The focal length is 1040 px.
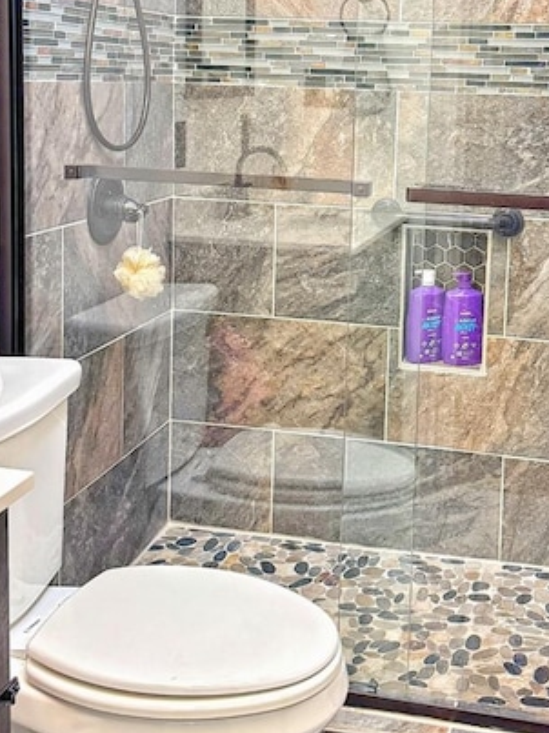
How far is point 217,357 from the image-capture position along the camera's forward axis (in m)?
2.56

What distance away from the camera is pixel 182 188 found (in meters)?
2.33

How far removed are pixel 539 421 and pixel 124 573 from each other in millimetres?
1183

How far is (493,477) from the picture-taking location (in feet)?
8.69

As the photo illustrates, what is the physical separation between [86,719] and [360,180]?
119cm

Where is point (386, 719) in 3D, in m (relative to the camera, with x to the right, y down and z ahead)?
(0.21, 0.64, 2.02)

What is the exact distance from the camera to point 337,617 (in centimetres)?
224

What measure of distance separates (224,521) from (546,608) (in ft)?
2.59

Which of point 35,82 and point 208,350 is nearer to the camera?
point 35,82

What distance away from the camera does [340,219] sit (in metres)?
2.27

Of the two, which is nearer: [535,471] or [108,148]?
[108,148]

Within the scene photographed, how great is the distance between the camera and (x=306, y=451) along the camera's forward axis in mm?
2548

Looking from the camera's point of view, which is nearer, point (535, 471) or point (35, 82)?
point (35, 82)

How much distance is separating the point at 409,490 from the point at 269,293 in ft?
1.85

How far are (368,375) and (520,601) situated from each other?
0.63 meters

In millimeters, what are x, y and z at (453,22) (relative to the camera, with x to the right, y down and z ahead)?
(428, -822, 2384)

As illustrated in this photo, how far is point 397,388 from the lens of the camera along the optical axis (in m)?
2.47

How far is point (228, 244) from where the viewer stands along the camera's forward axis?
2.41 m

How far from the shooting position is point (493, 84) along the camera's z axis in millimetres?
2420

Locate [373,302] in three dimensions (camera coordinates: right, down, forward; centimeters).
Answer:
(23, -15, 239)

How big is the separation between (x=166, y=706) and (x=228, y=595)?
10.6 inches
